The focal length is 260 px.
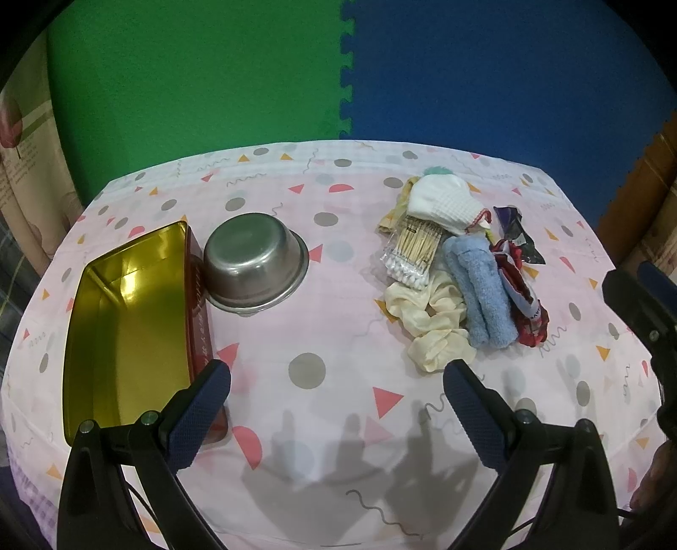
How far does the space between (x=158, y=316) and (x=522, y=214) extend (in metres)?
0.58

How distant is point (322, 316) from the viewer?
0.834 ft

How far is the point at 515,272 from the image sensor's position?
0.21 metres

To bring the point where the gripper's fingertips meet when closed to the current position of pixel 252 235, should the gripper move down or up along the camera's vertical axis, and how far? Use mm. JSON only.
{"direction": "up", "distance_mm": 90}

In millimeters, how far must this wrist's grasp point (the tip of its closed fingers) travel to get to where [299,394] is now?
100

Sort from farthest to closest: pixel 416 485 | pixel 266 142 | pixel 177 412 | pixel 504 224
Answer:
1. pixel 266 142
2. pixel 504 224
3. pixel 416 485
4. pixel 177 412

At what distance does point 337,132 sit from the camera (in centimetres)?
48.9

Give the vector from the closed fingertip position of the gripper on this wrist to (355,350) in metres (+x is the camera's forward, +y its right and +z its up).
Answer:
(0.103, 0.017, -0.023)

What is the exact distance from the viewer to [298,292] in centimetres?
27.0

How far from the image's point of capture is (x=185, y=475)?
15.3cm

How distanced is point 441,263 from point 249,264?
0.19 m

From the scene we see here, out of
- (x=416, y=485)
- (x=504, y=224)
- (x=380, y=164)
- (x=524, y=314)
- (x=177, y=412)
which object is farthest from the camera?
(x=380, y=164)

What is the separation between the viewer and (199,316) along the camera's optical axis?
0.22 m

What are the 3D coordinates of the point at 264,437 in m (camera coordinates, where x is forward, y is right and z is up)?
(0.183, -0.060, -0.123)

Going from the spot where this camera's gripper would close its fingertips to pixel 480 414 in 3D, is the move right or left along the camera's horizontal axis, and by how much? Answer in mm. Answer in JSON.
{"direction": "right", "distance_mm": 50}

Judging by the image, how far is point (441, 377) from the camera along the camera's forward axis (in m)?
0.21

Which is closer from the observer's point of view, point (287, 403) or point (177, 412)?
point (177, 412)

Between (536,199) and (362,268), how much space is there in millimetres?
446

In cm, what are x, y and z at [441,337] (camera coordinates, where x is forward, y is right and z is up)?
(20.9, 8.9, -4.3)

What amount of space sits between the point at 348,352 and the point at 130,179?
0.66m

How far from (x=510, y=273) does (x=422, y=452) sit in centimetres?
18.6

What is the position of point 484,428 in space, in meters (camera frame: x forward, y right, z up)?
(0.069, 0.050, -0.048)

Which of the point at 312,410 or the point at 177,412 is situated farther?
the point at 312,410

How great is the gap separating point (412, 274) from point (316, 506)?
8.84 inches

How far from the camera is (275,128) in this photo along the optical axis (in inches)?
18.40

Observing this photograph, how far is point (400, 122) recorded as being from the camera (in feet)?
1.53

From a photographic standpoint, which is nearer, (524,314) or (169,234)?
(524,314)
